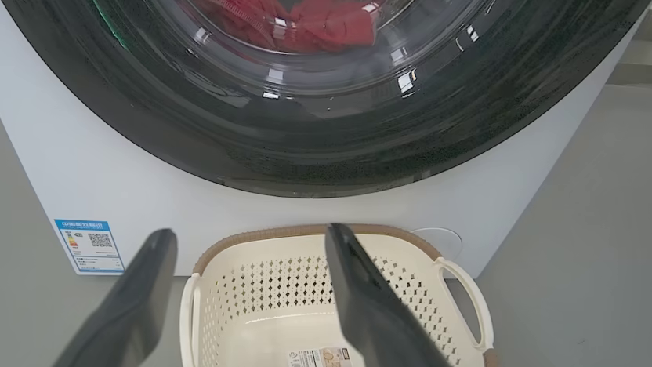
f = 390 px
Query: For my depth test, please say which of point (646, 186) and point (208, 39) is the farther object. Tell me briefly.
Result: My answer is point (646, 186).
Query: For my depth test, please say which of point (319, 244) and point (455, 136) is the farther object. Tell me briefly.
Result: My answer is point (319, 244).
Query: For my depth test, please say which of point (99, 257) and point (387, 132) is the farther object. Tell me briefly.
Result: My answer is point (99, 257).
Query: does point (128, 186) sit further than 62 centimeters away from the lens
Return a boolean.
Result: false
